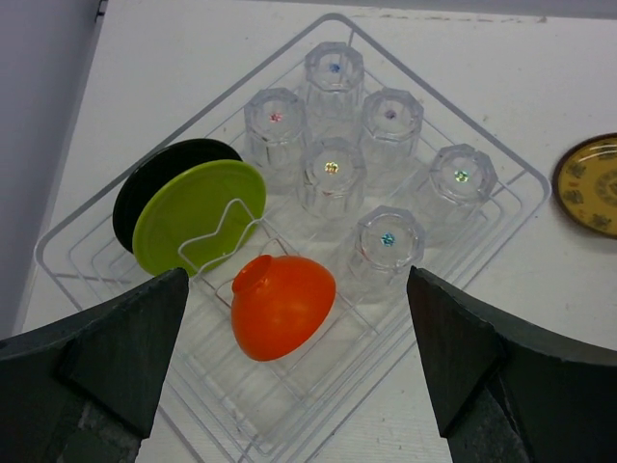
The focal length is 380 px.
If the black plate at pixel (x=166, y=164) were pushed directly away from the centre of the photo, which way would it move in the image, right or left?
left
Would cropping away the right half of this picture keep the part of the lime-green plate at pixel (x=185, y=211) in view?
yes
